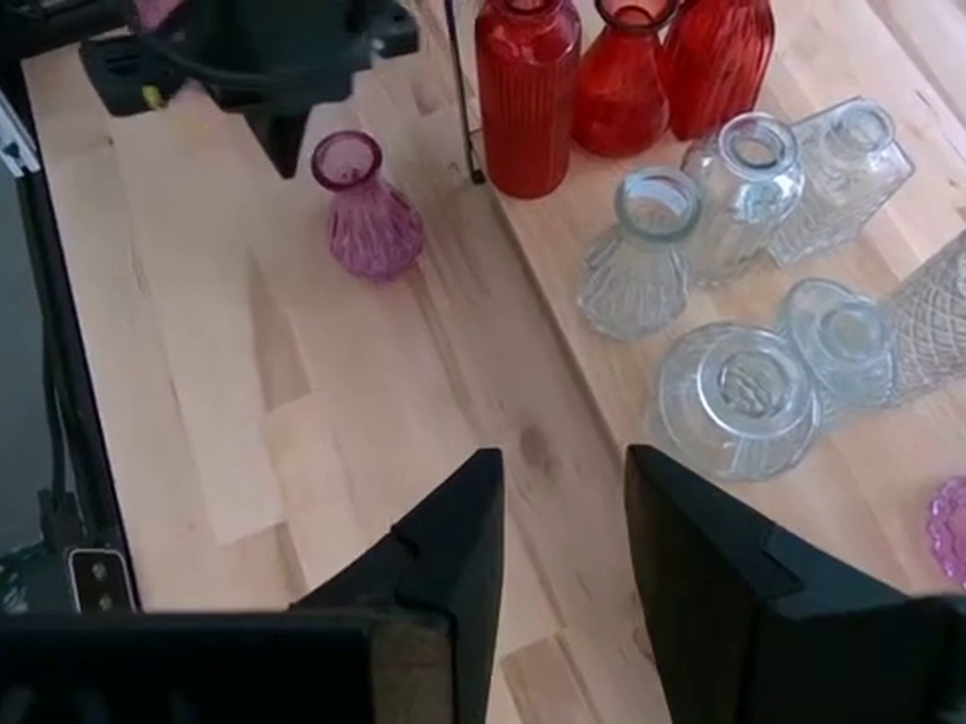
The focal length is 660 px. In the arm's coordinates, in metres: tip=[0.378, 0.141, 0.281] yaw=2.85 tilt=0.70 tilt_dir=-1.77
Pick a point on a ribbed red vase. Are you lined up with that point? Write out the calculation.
Ribbed red vase: pixel (528, 29)
Going straight down, the gripper lands at: (562, 557)
Error right in the picture ≈ -0.010 m
Error up in the picture ≈ 0.235 m
Picture right, in the arm's axes = (cos(yaw), sin(yaw)) = (cos(2.85), sin(2.85)) = (-0.958, 0.287)
Picture up, in the arm's axes = (-sin(yaw), cos(yaw)) = (-0.287, -0.958)
Move = error right · picture right + error up · picture up = -0.010 · (-0.958, 0.287) + 0.235 · (-0.287, -0.958) = (-0.058, -0.228) m
Goal = tip + move = (0.378, 0.141) + (-0.058, -0.228) = (0.320, -0.087) m
Length of the move = √((-0.058)² + (-0.228)²) = 0.235 m
Lined up (within 0.02 m)? 0.235 ≥ 0.02, so no
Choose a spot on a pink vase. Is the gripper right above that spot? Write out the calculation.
Pink vase: pixel (377, 228)
Going straight down, the gripper lands at: (562, 557)
Error right in the picture ≈ -0.110 m
Error up in the picture ≈ 0.195 m
Picture right, in the arm's axes = (cos(yaw), sin(yaw)) = (cos(2.85), sin(2.85)) = (-0.958, 0.287)
Picture up, in the arm's axes = (-sin(yaw), cos(yaw)) = (-0.287, -0.958)
Move = error right · picture right + error up · picture up = -0.110 · (-0.958, 0.287) + 0.195 · (-0.287, -0.958) = (0.049, -0.218) m
Goal = tip + move = (0.378, 0.141) + (0.049, -0.218) = (0.427, -0.077) m
Length of the move = √(0.049² + (-0.218)²) = 0.223 m
Lined up (within 0.02 m)? 0.223 ≥ 0.02, so no
